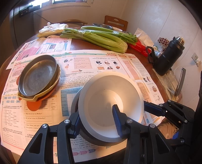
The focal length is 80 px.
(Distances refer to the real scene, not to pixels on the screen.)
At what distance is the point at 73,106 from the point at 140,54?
0.512m

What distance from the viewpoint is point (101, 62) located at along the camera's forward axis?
29.5 cm

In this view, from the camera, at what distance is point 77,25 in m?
0.954

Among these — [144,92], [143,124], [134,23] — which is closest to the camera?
[143,124]

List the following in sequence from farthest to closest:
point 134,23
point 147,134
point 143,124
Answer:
point 134,23 > point 143,124 > point 147,134

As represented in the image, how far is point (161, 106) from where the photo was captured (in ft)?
0.330

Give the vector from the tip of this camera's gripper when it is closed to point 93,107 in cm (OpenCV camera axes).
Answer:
(-1.1, 0.5, 1.1)

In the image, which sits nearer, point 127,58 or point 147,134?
point 147,134

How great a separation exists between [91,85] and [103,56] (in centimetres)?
25.3

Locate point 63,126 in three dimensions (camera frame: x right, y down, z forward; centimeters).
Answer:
(-3.7, 4.1, 6.7)

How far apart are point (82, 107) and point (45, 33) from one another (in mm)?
534

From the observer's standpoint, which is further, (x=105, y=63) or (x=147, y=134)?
(x=105, y=63)

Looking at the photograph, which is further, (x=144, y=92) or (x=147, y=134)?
(x=144, y=92)

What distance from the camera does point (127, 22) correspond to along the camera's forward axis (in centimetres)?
91.0

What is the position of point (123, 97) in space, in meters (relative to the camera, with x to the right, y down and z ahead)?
(0.049, 0.022, 0.152)

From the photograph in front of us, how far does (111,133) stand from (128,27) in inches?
56.80

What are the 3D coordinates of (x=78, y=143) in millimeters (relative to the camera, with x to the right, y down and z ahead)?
(-48, 128, 134)

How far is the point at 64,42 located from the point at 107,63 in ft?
0.884

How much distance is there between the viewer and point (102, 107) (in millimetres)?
147

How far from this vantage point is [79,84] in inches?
8.55

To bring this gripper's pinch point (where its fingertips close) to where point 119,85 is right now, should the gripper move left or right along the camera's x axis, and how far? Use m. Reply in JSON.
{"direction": "right", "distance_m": 0.037}

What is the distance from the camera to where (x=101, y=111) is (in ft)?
0.470

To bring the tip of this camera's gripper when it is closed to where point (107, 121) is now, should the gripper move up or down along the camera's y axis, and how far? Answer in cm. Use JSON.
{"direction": "down", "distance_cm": 3.1}

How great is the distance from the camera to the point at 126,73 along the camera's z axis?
0.290 metres

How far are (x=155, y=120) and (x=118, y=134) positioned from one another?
0.234 meters

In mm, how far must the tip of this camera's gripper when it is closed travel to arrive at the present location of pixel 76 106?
46

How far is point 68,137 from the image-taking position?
59 mm
